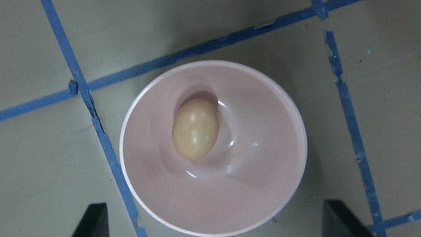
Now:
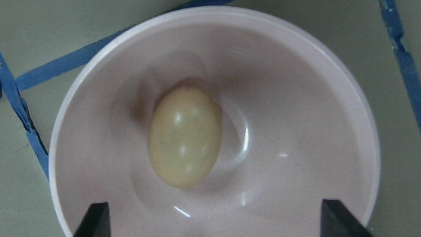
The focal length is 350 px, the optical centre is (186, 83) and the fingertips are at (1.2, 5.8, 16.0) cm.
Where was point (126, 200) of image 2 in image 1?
[155, 165]
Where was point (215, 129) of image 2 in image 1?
[215, 126]
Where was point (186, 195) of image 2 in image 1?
[194, 165]
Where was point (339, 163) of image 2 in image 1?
[287, 151]
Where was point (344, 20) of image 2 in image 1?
[304, 61]
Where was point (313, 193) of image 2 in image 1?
[271, 168]
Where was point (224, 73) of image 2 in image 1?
[222, 91]
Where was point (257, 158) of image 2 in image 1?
[239, 145]
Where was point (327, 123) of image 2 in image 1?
[282, 127]
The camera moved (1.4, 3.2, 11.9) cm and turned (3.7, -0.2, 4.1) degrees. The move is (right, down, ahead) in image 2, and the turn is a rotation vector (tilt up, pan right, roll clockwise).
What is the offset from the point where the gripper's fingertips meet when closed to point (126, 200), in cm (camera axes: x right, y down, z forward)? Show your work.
Match in image 1: (155, 165)
Lens distortion: small
With the camera's turn undone = (155, 165) rotated by (-3.7, 0.2, -4.1) degrees = (163, 191)
Parallax in x = 163 - 126 = 37 px
Pixels from centre = 163 - 186 = -23 px
Depth = (focal length × move right - pixels from centre × move ahead) / parallax = (350 × 1.4 - (-23) × 11.9) / 37 = (490 - (-273.7)) / 37 = 763.7 / 37 = 20.6 cm
Right of the camera = (x - centre x) × depth / focal length = (126 - 186) × 20.6 / 350 = -3.5 cm
Down from the camera = (y - centre y) × depth / focal length = (200 - 83) × 20.6 / 350 = 6.9 cm
From the fingertips = (right, down, depth) - fingertips = (-3.5, 6.9, 20.6) - (1.2, 5.8, 16.0) = (-4.7, 1.1, 4.6) cm
Between the fingers? no
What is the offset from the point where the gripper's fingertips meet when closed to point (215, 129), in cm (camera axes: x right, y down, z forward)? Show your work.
Match in image 1: (215, 126)
Lens distortion: small
With the camera's turn undone = (215, 126) rotated by (-3.7, 0.2, -4.1) degrees = (220, 147)
Parallax in y = 147 - 129 = 18 px
Pixels from centre = 147 - 83 = 64 px
Depth = (focal length × move down - pixels from centre × move ahead) / parallax = (350 × 3.2 - 64 × 11.9) / 18 = (1120 - 761.6) / 18 = 358.4 / 18 = 19.9 cm
Right of the camera = (x - centre x) × depth / focal length = (215 - 186) × 19.9 / 350 = 1.6 cm
Down from the camera = (y - centre y) × depth / focal length = (129 - 83) × 19.9 / 350 = 2.6 cm
From the fingertips = (right, down, depth) - fingertips = (1.6, 2.6, 19.9) - (1.2, 5.8, 16.0) = (0.4, -3.2, 3.9) cm
Between the fingers? no
